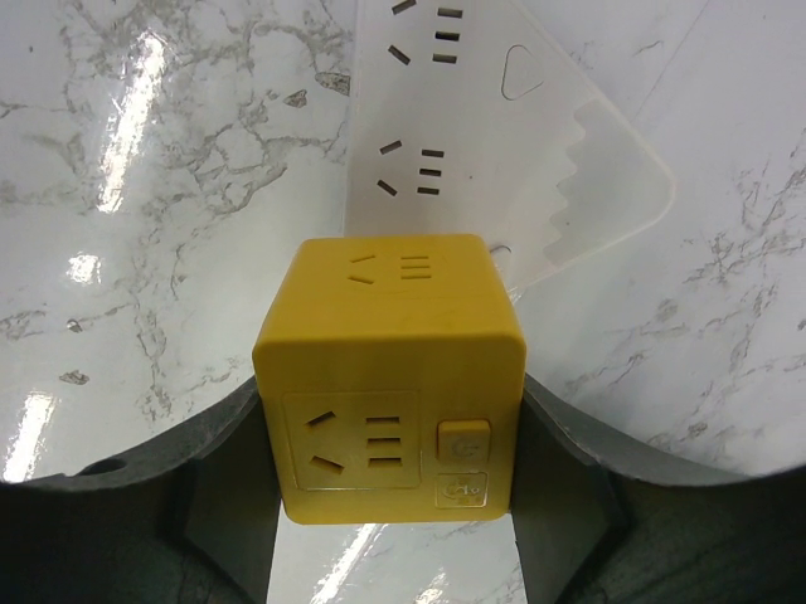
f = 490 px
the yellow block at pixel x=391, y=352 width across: 5.9 cm
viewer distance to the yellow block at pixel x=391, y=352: 10.6 cm
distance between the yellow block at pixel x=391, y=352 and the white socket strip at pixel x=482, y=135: 12.4 cm
